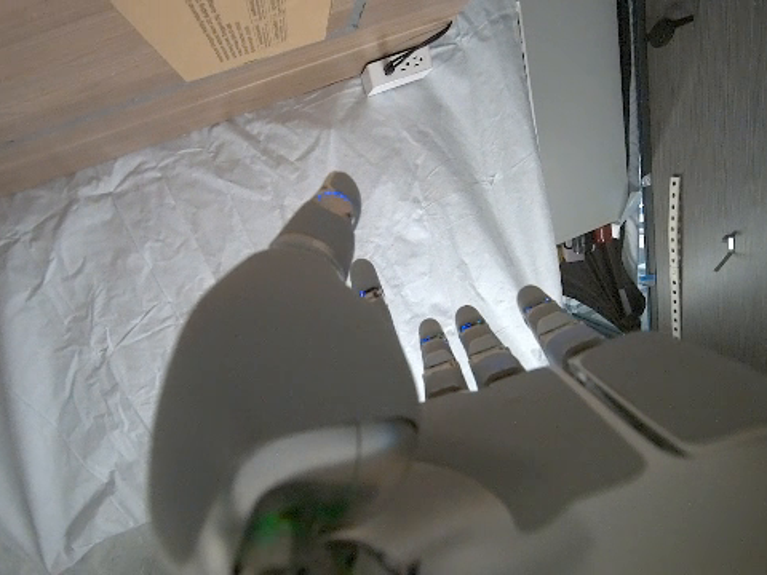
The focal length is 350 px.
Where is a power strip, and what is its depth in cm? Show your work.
Location: (414, 69)
Endpoints: (363, 82), (430, 58)
Apparent size = √((430 - 363)² + (82 - 58)²) = 71 px
Physical size ≈ 14.6 cm
Distance = focal length × physical size / apparent size = 350 × 14.6 / 71 = 72.0 cm
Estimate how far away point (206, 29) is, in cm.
26.0
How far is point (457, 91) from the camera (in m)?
0.81
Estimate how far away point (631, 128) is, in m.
1.53
